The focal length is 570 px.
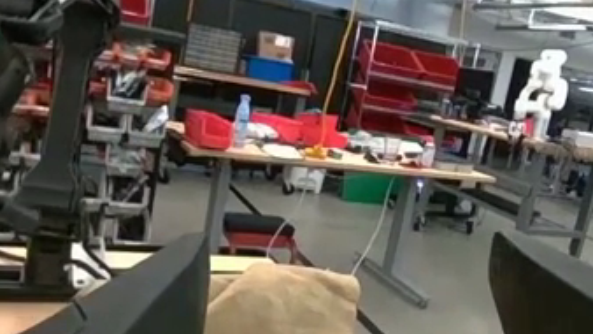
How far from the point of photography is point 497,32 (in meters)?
5.703

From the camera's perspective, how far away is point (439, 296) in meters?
3.230

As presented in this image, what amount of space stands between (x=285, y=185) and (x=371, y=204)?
2.479ft

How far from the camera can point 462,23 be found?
558.8 centimetres

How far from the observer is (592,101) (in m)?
5.584

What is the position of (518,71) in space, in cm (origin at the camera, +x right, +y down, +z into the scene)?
(212.2, -91.5, 537.3)

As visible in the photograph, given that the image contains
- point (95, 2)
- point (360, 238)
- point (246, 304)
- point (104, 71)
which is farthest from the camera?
point (360, 238)

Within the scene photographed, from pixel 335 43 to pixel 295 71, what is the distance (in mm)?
455

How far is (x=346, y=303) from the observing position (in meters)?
0.531

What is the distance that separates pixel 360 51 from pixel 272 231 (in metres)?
2.482

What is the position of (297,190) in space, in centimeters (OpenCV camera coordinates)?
(0.8, 20.2, 486.2)

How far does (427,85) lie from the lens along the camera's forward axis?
5014mm

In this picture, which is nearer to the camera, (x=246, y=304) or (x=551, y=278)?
(x=551, y=278)

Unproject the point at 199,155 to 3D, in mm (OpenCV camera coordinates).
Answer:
(-402, -48, 2334)

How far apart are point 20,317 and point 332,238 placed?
10.543 feet

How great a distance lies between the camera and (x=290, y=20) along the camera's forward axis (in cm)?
480.8

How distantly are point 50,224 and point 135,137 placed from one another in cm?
149.9

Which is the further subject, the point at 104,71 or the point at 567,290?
the point at 104,71

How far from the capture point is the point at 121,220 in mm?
2297

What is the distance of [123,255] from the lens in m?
0.910

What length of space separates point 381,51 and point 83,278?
448.1cm

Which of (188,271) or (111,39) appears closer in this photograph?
(188,271)

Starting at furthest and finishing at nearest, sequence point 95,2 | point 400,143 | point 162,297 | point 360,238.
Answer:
point 360,238 → point 400,143 → point 95,2 → point 162,297
